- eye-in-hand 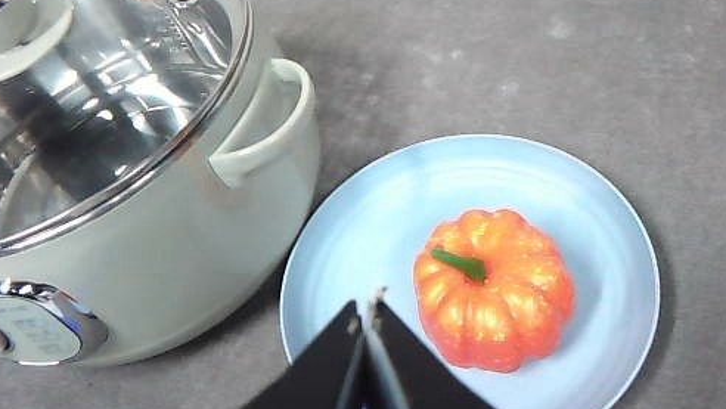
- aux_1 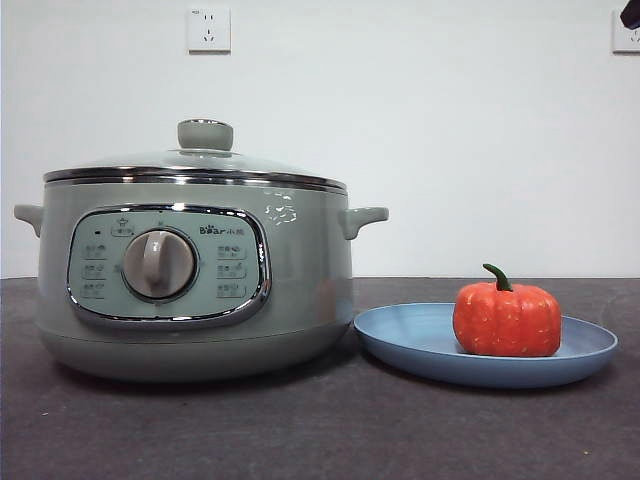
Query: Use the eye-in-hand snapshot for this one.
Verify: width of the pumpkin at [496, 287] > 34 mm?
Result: yes
